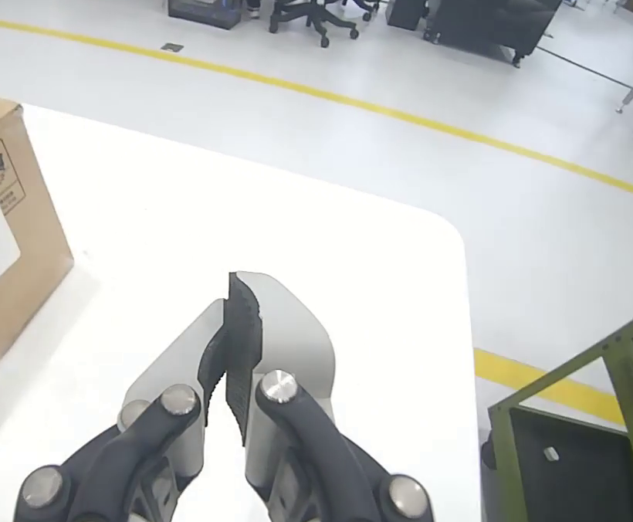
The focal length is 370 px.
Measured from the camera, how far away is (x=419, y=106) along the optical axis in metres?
2.323

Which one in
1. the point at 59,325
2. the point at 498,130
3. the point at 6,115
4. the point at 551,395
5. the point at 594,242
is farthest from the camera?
the point at 498,130

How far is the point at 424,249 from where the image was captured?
482 mm

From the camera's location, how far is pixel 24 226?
25.2 centimetres

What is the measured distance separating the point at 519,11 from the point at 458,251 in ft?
10.821

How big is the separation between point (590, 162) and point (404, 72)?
1187 millimetres

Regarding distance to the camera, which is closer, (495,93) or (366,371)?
(366,371)

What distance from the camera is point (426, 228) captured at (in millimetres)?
511

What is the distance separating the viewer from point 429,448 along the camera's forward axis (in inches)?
12.31

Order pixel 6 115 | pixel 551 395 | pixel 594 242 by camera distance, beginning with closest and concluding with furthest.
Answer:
pixel 6 115, pixel 551 395, pixel 594 242

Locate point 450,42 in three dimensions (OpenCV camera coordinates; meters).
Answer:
(0.994, -1.654, 3.230)

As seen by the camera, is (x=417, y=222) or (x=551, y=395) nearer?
(x=417, y=222)

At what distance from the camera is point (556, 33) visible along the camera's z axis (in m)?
4.311

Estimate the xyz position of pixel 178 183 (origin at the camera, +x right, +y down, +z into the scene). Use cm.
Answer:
(-17.7, -9.7, 45.6)

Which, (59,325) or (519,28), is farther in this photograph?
(519,28)

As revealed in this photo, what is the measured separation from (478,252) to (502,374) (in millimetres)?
520

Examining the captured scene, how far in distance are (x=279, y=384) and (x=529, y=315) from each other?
59.04 inches

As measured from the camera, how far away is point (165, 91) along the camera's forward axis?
1848mm

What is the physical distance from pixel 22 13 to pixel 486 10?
322.5cm

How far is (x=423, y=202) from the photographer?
168.7 cm

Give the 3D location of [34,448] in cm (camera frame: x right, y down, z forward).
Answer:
(-20.8, 13.9, 22.1)

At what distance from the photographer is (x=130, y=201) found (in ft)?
1.360

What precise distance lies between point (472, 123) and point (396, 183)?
0.895 meters
